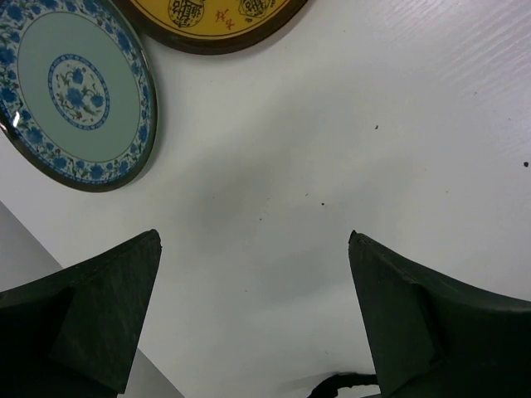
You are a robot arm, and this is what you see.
Ignoring sideways offset, the blue-green patterned plate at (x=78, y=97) is ahead of the fingertips along the tool axis by 13.1 cm.
To line up with the blue-green patterned plate, the gripper must shift left.
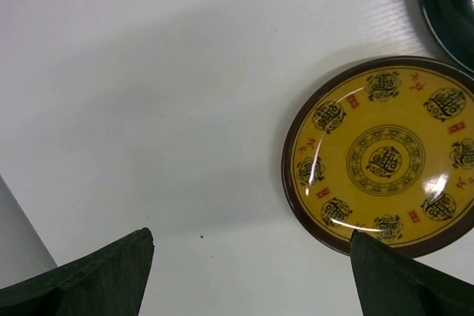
Ignoring sideways offset, the yellow plate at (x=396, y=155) is ahead of the fingertips along the tool axis by 9.8 cm.
To line up with the yellow plate, the gripper must shift right.
